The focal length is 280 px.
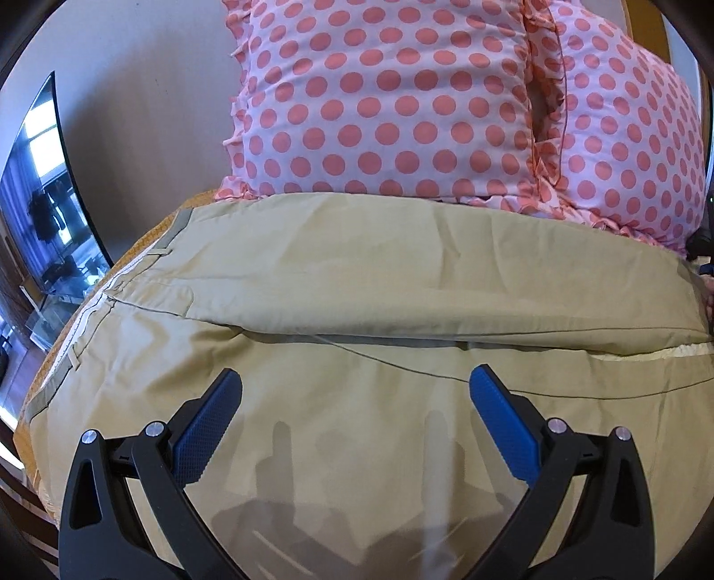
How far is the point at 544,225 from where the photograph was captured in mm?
231

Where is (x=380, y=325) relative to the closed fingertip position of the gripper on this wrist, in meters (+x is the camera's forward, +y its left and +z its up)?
(0.033, -0.015, 0.015)

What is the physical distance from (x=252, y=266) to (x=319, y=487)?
19.7cm

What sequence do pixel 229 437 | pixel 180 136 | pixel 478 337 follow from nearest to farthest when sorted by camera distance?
pixel 229 437, pixel 478 337, pixel 180 136

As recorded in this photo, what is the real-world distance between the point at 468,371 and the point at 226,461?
15.0 centimetres

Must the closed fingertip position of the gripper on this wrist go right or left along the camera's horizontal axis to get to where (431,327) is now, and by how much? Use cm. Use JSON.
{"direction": "right", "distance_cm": 4.6}

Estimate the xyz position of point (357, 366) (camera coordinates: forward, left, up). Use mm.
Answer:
(162, -1, -45)

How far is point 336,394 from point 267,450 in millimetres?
52

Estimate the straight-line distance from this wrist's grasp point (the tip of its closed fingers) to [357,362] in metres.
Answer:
0.034

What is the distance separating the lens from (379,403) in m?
0.144

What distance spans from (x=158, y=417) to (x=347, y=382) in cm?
12.8

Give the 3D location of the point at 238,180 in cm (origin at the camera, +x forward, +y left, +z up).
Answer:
(40.9, 19.8, 18.8)

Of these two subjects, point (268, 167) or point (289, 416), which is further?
point (268, 167)

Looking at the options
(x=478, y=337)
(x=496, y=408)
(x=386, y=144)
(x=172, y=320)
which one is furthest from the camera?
(x=386, y=144)

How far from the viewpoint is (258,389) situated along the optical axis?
0.504ft

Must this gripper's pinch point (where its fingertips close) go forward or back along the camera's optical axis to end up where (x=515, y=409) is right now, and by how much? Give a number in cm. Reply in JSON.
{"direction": "back", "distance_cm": 5.7}

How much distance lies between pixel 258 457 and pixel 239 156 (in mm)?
445

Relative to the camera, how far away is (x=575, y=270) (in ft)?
0.644

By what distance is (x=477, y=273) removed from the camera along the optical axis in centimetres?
21.5

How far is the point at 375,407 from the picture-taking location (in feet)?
0.466

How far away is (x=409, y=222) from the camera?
26.4 centimetres

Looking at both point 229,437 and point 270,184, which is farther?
point 270,184

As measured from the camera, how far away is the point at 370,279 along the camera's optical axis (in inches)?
8.38

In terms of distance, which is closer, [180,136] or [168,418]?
[168,418]

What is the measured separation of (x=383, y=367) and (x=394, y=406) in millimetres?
26

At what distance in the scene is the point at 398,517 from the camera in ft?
0.316

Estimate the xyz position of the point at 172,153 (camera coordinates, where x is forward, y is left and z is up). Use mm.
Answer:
(461, 415, 312)
